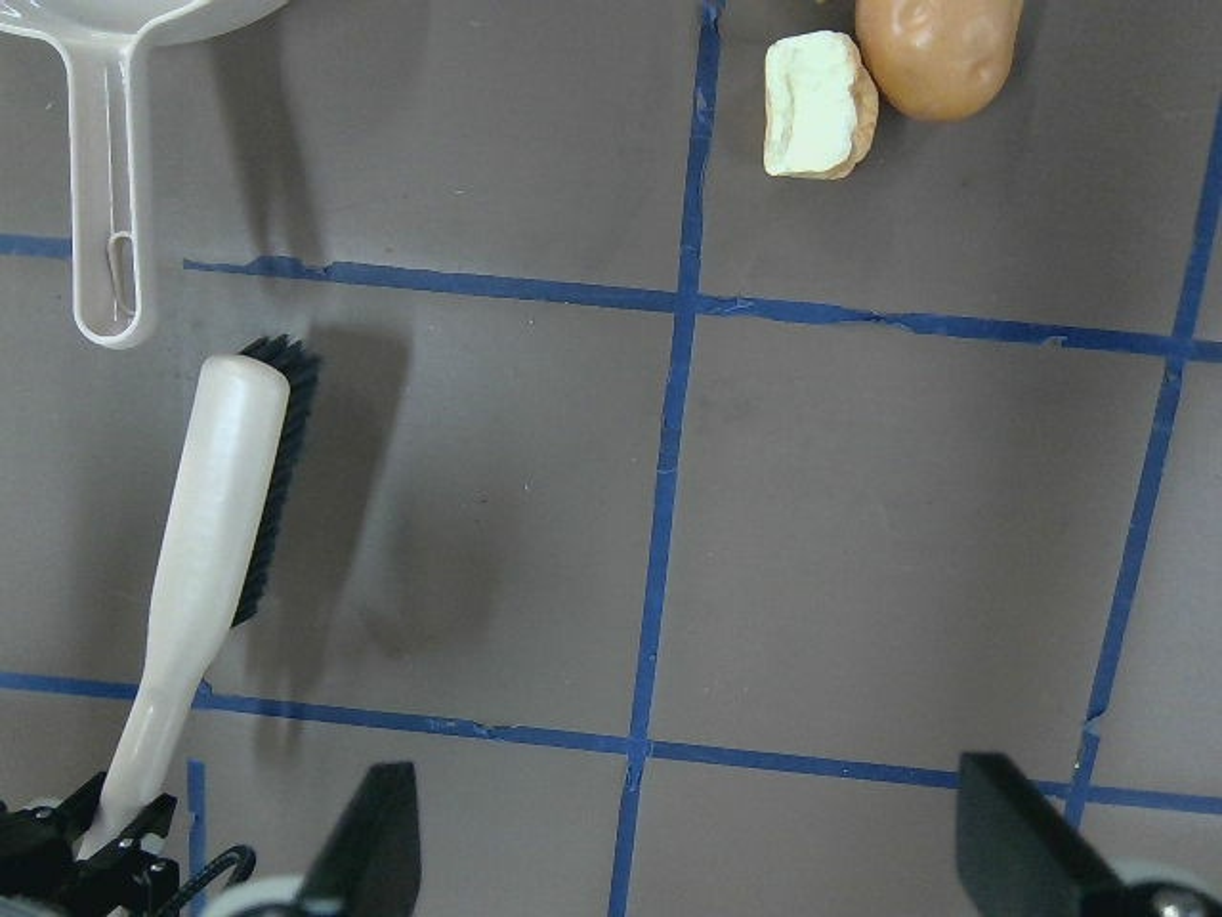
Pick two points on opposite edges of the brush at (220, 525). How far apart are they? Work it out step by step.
Actual span ≈ 22.6 cm
Endpoints: (152, 799), (268, 338)
Apparent span = √((268 - 152)² + (799 - 338)²) = 475 px
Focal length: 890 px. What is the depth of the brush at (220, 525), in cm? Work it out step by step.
Depth = focal length · actual span / apparent span = 890 · 22.6 / 475 = 42.3 cm
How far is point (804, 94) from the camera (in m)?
0.371
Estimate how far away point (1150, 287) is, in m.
0.418
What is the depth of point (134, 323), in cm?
35.3
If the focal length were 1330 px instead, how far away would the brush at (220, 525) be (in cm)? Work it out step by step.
Depth = focal length · actual span / apparent span = 1330 · 22.6 / 475 = 63.3 cm
